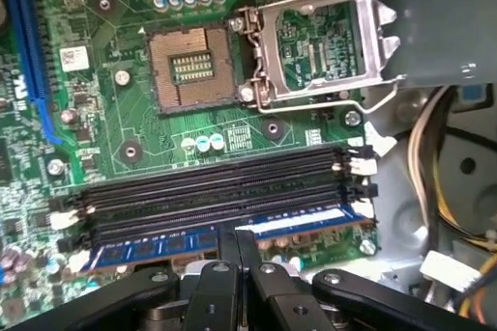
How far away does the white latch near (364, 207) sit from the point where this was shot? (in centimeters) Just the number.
19.1
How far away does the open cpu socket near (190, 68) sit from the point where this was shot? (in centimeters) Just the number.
19.4
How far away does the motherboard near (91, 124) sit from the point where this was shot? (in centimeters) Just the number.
19.4
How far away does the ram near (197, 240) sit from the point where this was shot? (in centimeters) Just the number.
18.6
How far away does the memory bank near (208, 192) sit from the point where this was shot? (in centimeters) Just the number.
19.7
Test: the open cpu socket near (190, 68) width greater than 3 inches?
no
